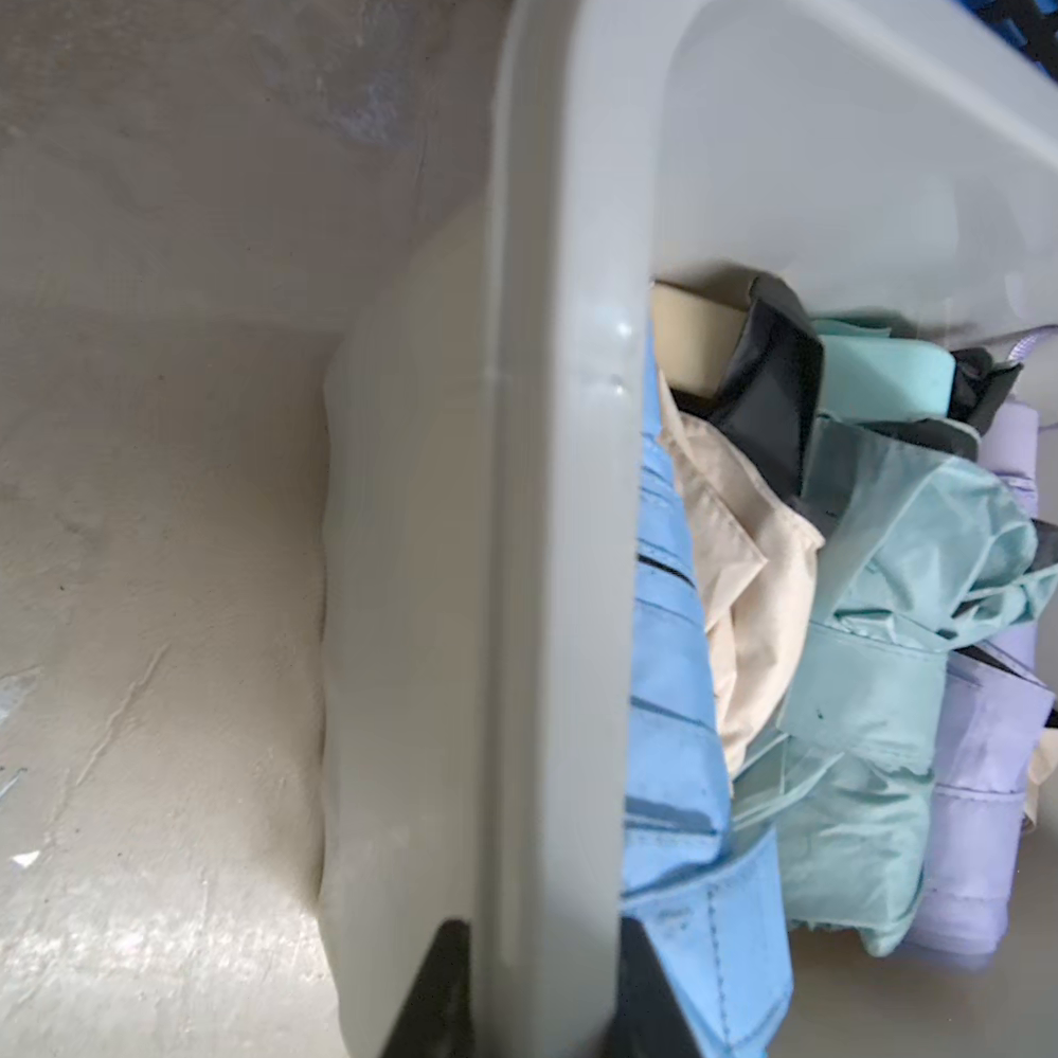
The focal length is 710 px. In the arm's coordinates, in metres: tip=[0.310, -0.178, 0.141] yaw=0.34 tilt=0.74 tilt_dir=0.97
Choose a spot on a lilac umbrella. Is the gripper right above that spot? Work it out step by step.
Lilac umbrella: at (983, 794)
Going straight down, the gripper lands at: (280, 726)
Offset right in the picture ≈ 0.187 m
Offset up in the picture ≈ -0.031 m
Picture right, in the arm's axes = (cos(yaw), sin(yaw)) = (cos(0.34), sin(0.34)) = (0.943, 0.333)
Picture up, in the arm's axes = (-sin(yaw), cos(yaw)) = (-0.333, 0.943)
Move = offset right · picture right + offset up · picture up = 0.187 · (0.943, 0.333) + (-0.031) · (-0.333, 0.943) = (0.187, 0.033) m
New position = tip + move = (0.310, -0.178) + (0.187, 0.033) = (0.497, -0.145) m
Length of the move = √(0.187² + 0.033²) = 0.190 m
Lined up (within 0.02 m)? 0.190 ≥ 0.02, so no
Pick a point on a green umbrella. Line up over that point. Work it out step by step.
Green umbrella: at (872, 704)
Going straight down, the gripper lands at: (280, 726)
Offset right in the picture ≈ 0.130 m
Offset up in the picture ≈ 0.004 m
Picture right, in the arm's axes = (cos(yaw), sin(yaw)) = (cos(0.34), sin(0.34)) = (0.943, 0.333)
Picture up, in the arm's axes = (-sin(yaw), cos(yaw)) = (-0.333, 0.943)
Move = offset right · picture right + offset up · picture up = 0.130 · (0.943, 0.333) + 0.004 · (-0.333, 0.943) = (0.121, 0.047) m
New position = tip + move = (0.310, -0.178) + (0.121, 0.047) = (0.431, -0.131) m
Length of the move = √(0.121² + 0.047²) = 0.130 m
Lined up before moving (within 0.02 m)? 0.130 ≥ 0.02, so no
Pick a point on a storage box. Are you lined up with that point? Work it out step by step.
Storage box: at (935, 154)
Going straight down, the gripper lands at: (280, 726)
Offset right in the picture ≈ 0.083 m
Offset up in the picture ≈ 0.115 m
Picture right, in the arm's axes = (cos(yaw), sin(yaw)) = (cos(0.34), sin(0.34)) = (0.943, 0.333)
Picture up, in the arm's axes = (-sin(yaw), cos(yaw)) = (-0.333, 0.943)
Move = offset right · picture right + offset up · picture up = 0.083 · (0.943, 0.333) + 0.115 · (-0.333, 0.943) = (0.040, 0.136) m
New position = tip + move = (0.310, -0.178) + (0.040, 0.136) = (0.350, -0.042) m
Length of the move = √(0.040² + 0.136²) = 0.142 m
Lined up (within 0.02 m)? 0.142 ≥ 0.02, so no
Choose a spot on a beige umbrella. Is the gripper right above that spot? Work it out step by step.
Beige umbrella: at (750, 593)
Going straight down, the gripper lands at: (280, 726)
Offset right in the picture ≈ 0.091 m
Offset up in the picture ≈ 0.035 m
Picture right, in the arm's axes = (cos(yaw), sin(yaw)) = (cos(0.34), sin(0.34)) = (0.943, 0.333)
Picture up, in the arm's axes = (-sin(yaw), cos(yaw)) = (-0.333, 0.943)
Move = offset right · picture right + offset up · picture up = 0.091 · (0.943, 0.333) + 0.035 · (-0.333, 0.943) = (0.074, 0.063) m
New position = tip + move = (0.310, -0.178) + (0.074, 0.063) = (0.384, -0.115) m
Length of the move = √(0.074² + 0.063²) = 0.097 m
Lined up (within 0.02 m)? 0.097 ≥ 0.02, so no
